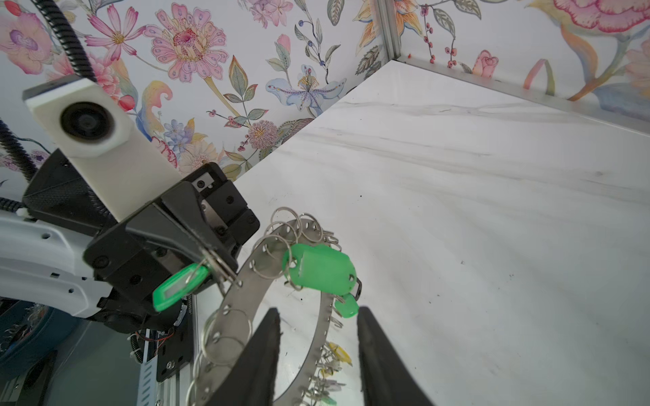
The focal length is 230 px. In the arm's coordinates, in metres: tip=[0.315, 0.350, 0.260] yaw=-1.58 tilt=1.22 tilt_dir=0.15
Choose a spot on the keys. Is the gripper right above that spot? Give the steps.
Keys: pixel (318, 269)
Spot straight below the gripper: (398, 375)
Offset right in the image ~ -0.003 m
Offset up in the image ~ 0.027 m
Image right, in the arm's axes = (cos(yaw), sin(yaw)) = (cos(-1.58), sin(-1.58)) = (-0.009, -1.000)
Image up, in the arm's axes = (-sin(yaw), cos(yaw)) = (1.000, -0.009)
Move = offset right * image right + offset up * image up = -0.003 * (-0.009, -1.000) + 0.027 * (1.000, -0.009) = (0.027, 0.003) m
Target = tip + move = (0.315, 0.350) + (0.027, 0.003) = (0.342, 0.353) m
Distance to move = sqrt(0.027**2 + 0.003**2) = 0.027 m
Lined up (within 0.02 m)? 0.027 >= 0.02, so no
